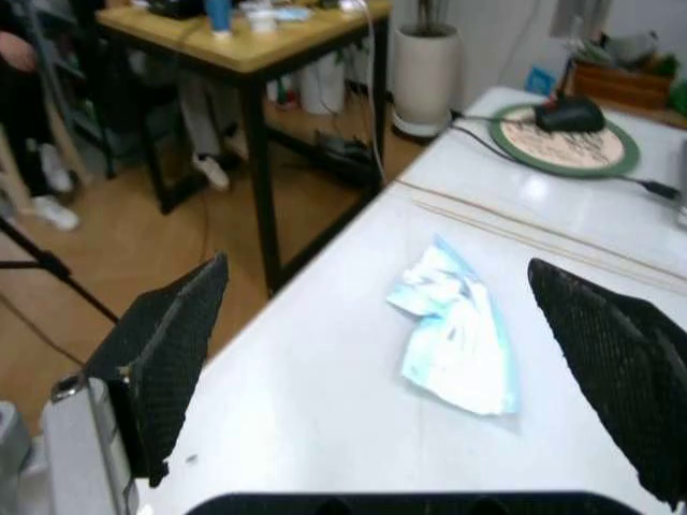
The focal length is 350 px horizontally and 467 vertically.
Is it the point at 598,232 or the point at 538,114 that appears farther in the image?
the point at 538,114

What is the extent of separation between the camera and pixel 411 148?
2.33 metres

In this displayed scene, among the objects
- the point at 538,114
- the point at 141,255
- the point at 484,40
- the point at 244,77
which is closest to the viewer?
the point at 538,114

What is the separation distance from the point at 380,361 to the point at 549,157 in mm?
393

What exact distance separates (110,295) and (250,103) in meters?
0.99

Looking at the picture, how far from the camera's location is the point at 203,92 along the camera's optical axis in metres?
1.71

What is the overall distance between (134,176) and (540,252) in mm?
2338

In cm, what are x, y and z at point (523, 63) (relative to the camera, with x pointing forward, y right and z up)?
(213.8, 113.3, 91.4)

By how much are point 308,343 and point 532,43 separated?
7.725ft

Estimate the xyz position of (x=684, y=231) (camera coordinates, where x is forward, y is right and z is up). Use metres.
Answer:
(0.404, 0.403, 0.025)

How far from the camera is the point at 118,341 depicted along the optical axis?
0.08 meters

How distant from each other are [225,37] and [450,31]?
157.8 cm

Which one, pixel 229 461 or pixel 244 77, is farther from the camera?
pixel 244 77

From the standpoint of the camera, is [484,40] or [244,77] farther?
[484,40]

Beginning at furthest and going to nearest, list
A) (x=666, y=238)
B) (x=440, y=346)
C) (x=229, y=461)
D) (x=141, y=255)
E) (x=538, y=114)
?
(x=141, y=255)
(x=538, y=114)
(x=666, y=238)
(x=440, y=346)
(x=229, y=461)

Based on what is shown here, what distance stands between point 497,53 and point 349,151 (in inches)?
44.67

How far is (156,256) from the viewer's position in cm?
166.0

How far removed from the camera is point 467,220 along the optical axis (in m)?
0.43

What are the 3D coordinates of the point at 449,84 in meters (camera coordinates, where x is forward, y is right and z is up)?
(2.188, 0.686, 0.834)

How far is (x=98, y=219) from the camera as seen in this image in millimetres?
1860

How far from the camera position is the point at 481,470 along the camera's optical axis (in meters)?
0.25

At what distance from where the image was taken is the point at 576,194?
45.7cm

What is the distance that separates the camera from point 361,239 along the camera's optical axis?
0.41 metres
